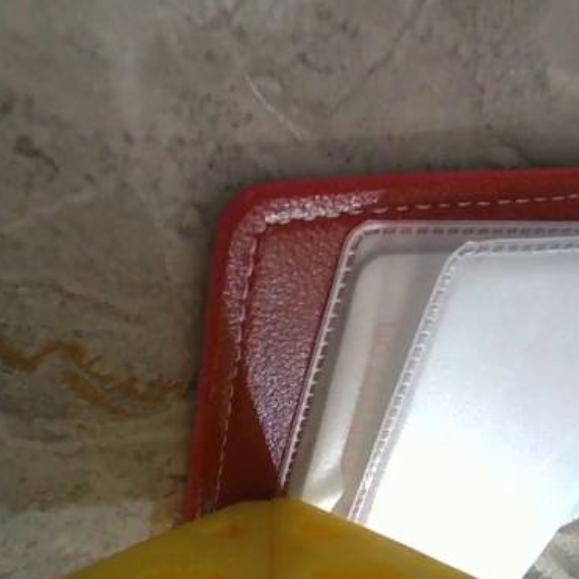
fingertip-to-small red card holder at <281, 233> displacement - 0.1 cm right, 5.0 cm up, 0.6 cm back
